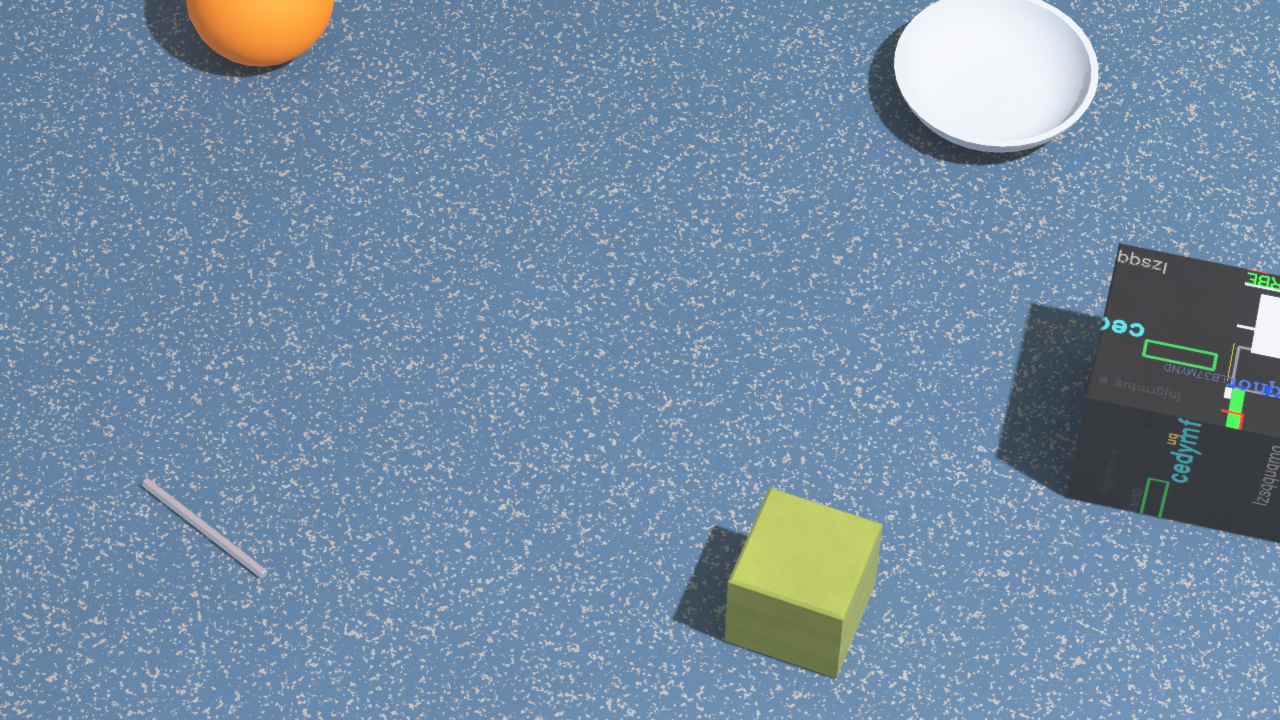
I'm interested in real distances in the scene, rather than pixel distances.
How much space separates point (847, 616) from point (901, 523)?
8.1cm

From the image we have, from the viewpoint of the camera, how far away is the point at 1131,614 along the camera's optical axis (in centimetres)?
133.3

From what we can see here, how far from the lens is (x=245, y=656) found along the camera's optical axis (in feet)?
4.33

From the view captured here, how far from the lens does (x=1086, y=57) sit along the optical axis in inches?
57.89

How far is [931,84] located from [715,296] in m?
0.15

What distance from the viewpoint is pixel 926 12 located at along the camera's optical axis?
1482mm

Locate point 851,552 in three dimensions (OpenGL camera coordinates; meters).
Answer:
(0.081, -0.074, -1.294)

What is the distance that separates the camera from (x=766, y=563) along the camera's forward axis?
4.236 feet

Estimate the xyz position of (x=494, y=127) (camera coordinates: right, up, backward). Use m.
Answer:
(-0.063, 0.101, -1.474)

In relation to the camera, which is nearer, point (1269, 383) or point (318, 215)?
point (1269, 383)

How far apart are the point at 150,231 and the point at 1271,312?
1.543 ft

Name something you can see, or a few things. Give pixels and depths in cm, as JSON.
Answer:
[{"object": "bowl", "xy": [996, 72], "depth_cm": 148.8}]

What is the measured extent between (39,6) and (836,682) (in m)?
0.49

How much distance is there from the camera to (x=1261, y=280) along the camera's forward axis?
1.34 m

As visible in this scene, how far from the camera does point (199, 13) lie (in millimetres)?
1460

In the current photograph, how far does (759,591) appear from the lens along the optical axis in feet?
4.22

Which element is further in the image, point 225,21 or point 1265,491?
point 225,21

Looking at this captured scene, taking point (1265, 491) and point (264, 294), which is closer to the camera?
point (1265, 491)
